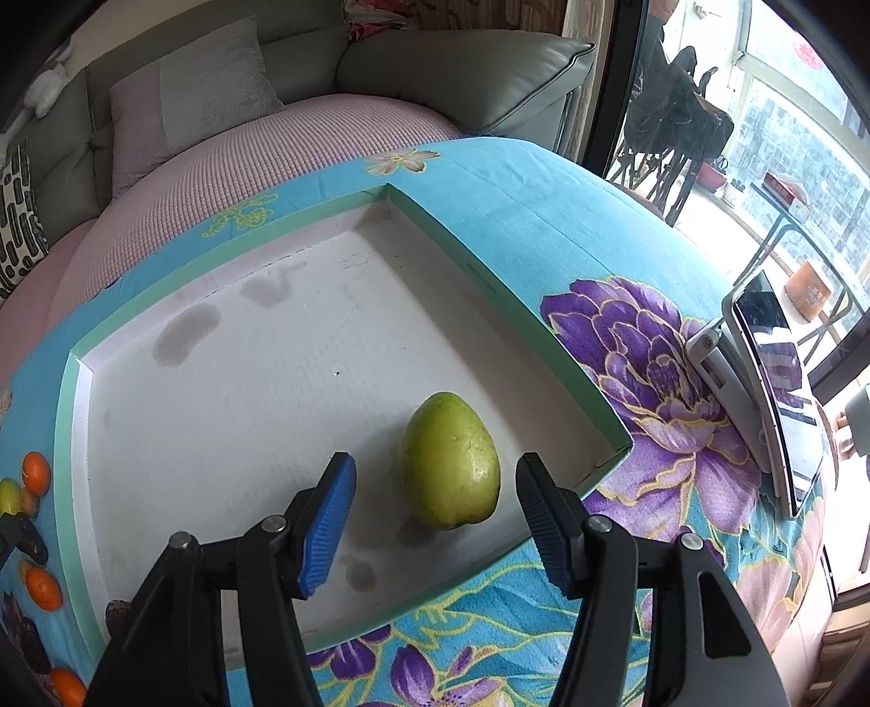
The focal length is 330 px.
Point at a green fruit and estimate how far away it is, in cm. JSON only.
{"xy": [448, 457], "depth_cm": 10.9}
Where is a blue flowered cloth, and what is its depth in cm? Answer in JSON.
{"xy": [614, 280], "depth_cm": 19.8}
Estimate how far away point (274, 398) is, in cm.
15.7
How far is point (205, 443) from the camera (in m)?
0.14
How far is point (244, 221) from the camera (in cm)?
24.7
